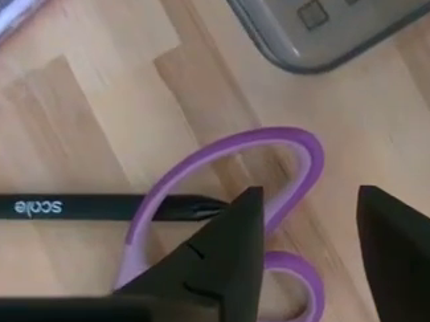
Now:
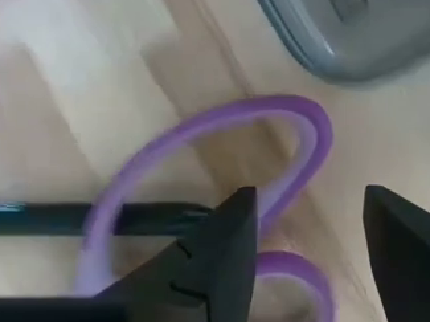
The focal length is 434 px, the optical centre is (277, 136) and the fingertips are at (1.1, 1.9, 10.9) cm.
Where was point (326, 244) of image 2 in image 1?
[318, 242]
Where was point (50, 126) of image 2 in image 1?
[85, 126]
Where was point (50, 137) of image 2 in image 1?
[86, 135]
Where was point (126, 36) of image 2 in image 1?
[142, 50]
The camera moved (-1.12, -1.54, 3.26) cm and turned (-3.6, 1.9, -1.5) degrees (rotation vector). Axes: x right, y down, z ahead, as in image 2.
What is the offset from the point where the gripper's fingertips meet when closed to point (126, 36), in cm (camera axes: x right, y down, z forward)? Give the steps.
In image 1: (142, 50)
Lens distortion: small
With the camera's turn undone = (142, 50) rotated by (3.6, -1.9, 1.5) degrees = (127, 16)
Shift in y = 16 - 36 = -20 px
Pixels from centre = 16 - 136 = -120 px
Depth = (focal length * move down - pixels from centre * move ahead) / shift = (434 * (-1.54) - (-120) * 3.26) / (-20) = (-668.36 - (-391.2)) / (-20) = -277.16 / (-20) = 13.9 cm
Right of the camera = (x - centre x) * depth / focal length = (126 - 277) * 13.9 / 434 = -4.8 cm
Down from the camera = (y - centre y) * depth / focal length = (36 - 136) * 13.9 / 434 = -3.2 cm
Offset = (right, down, depth) - fingertips = (-4.8, -3.2, 13.9) - (1.1, 1.9, 10.9) = (-5.9, -5.1, 3.0) cm
Between the fingers? no
